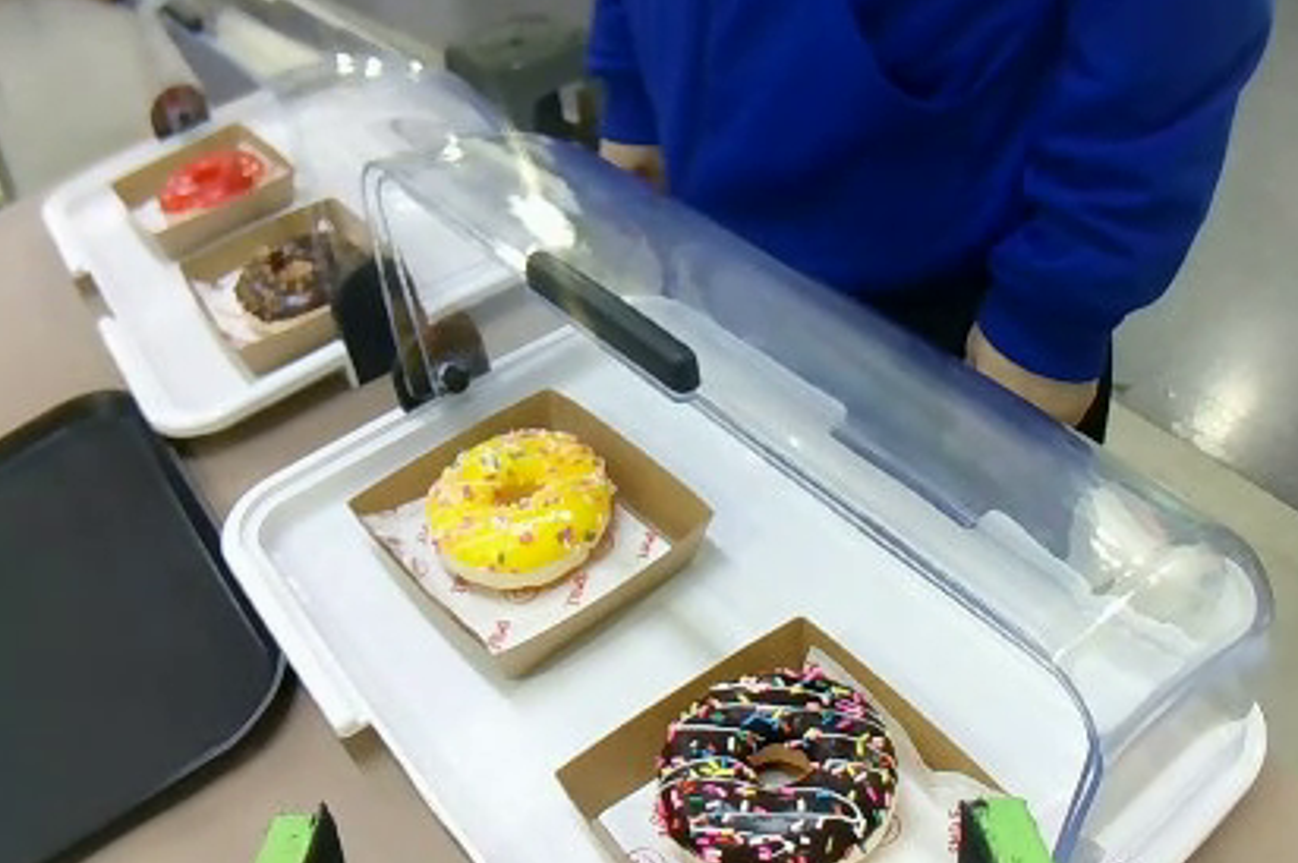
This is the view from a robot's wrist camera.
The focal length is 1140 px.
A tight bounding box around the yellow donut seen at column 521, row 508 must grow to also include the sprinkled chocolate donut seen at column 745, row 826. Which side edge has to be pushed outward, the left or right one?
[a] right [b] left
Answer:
[a]
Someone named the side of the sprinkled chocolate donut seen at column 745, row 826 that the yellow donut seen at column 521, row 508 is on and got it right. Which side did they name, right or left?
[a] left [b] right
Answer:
[a]
